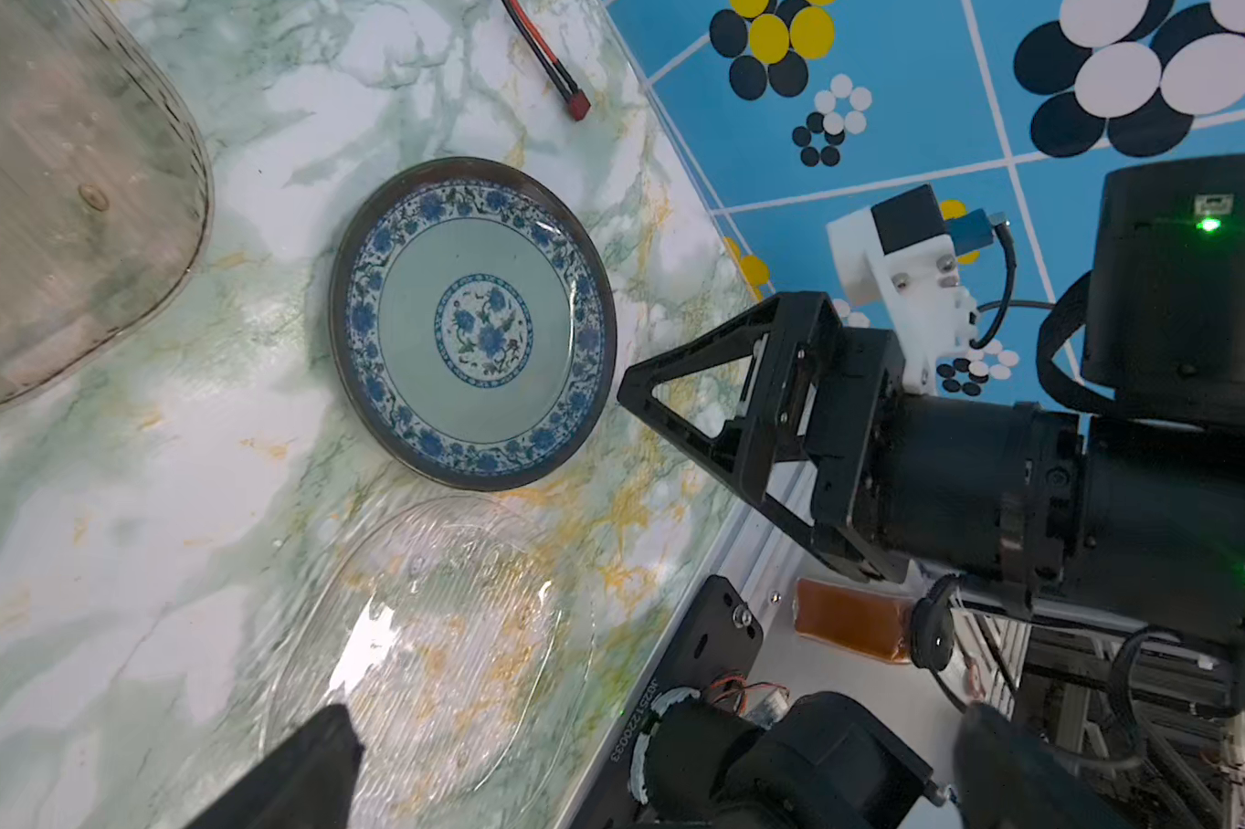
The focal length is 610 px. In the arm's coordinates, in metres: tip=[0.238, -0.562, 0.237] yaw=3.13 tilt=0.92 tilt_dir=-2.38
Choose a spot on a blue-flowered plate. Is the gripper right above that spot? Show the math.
Blue-flowered plate: pixel (471, 314)
Going straight down, the gripper lands at: (281, 570)
Offset right in the image ≈ 0.075 m
Offset up in the image ≈ 0.110 m
Image right, in the arm's axes = (cos(yaw), sin(yaw)) = (cos(3.13), sin(3.13)) = (-1.000, 0.012)
Image up, in the arm's axes = (-sin(yaw), cos(yaw)) = (-0.012, -1.000)
Move = offset right × image right + offset up × image up = 0.075 × (-1.000, 0.012) + 0.110 × (-0.012, -1.000) = (-0.076, -0.109) m
New position = tip + move = (0.238, -0.562) + (-0.076, -0.109) = (0.162, -0.671) m
Distance to move = √((-0.076)² + (-0.109)²) = 0.133 m
Lined up (within 0.02 m)? 0.133 ≥ 0.02, so no
